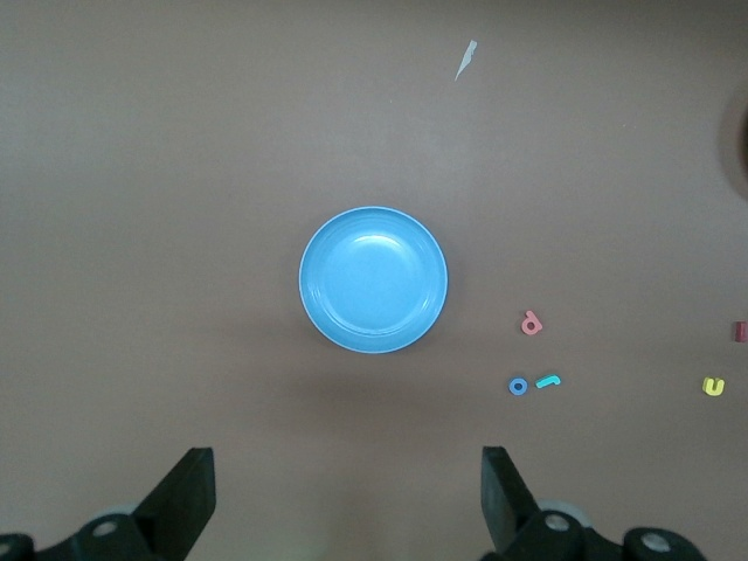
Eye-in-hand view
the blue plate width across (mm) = 197
